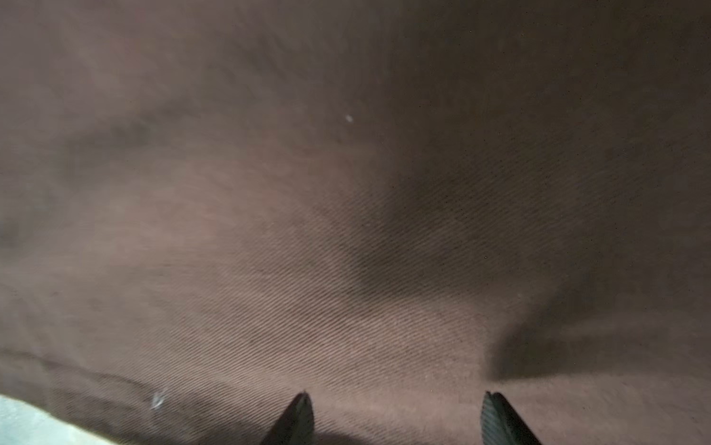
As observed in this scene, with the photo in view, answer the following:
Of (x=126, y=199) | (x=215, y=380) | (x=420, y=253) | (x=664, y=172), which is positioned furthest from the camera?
(x=215, y=380)

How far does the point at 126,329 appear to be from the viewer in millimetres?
171

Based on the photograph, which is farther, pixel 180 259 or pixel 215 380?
pixel 215 380

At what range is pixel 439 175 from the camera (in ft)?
0.291

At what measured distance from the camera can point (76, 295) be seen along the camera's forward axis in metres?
0.176

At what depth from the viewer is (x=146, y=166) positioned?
125 mm

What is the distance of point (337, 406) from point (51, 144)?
0.150 metres

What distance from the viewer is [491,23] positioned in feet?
0.236

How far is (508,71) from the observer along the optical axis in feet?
0.241

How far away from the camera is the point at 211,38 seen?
100 millimetres

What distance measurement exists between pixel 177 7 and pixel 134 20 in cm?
1.7

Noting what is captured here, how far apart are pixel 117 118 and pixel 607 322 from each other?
0.170 metres

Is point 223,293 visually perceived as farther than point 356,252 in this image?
Yes

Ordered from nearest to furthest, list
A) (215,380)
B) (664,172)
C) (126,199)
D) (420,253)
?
(664,172) < (420,253) < (126,199) < (215,380)

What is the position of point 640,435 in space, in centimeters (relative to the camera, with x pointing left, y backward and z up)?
(-9.1, -9.1, -6.4)

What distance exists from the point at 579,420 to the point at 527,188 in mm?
78

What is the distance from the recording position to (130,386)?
19.3 cm

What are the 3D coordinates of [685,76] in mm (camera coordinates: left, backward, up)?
(-71, -61, 30)

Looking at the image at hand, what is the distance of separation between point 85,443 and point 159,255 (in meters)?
0.212

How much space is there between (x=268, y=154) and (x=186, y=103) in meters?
0.031

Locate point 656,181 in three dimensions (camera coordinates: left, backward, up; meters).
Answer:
(-0.072, -0.068, 0.009)

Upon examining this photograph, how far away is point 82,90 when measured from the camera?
4.91 inches

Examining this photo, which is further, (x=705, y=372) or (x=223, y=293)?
(x=223, y=293)
